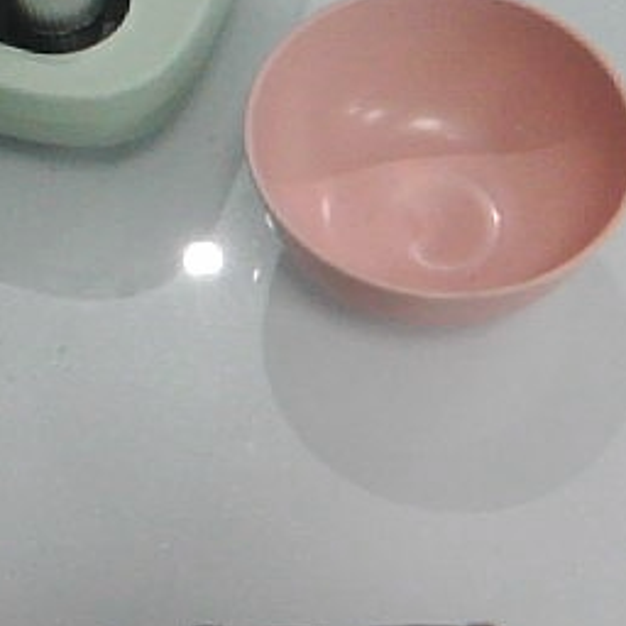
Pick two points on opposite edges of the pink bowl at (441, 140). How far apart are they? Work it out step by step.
Physical size ≈ 12.6 cm
Edges: (283, 226), (604, 66)
Size in pixels = √((604 − 283)² + (226 − 66)²) = 359 px
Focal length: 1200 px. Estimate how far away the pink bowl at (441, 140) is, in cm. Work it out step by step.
Depth = focal length × physical size / size in pixels = 1200 × 12.6 / 359 = 42.1 cm
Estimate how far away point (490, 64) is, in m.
0.438
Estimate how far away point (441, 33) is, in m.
0.435
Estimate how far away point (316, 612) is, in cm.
39.2
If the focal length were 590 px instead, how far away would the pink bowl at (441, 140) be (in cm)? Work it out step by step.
Depth = focal length × physical size / size in pixels = 590 × 12.6 / 359 = 20.7 cm
